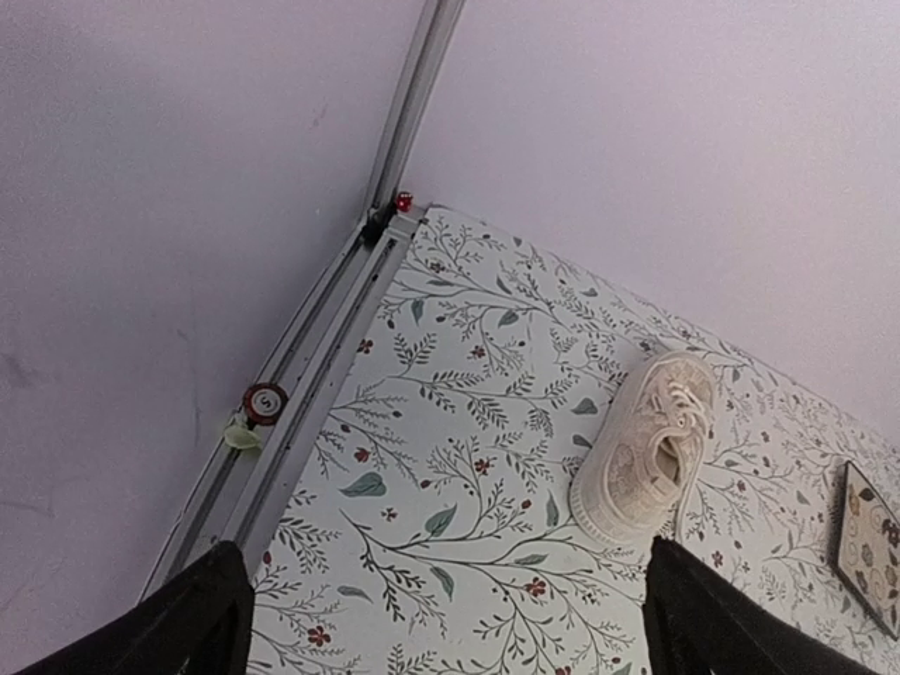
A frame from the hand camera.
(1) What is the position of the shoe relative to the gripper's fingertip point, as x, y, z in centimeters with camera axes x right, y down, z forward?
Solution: (15.0, 4.6, 23.9)
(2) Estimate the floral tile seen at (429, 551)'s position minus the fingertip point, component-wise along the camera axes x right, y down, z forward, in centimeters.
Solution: (-1.2, 10.6, 22.5)
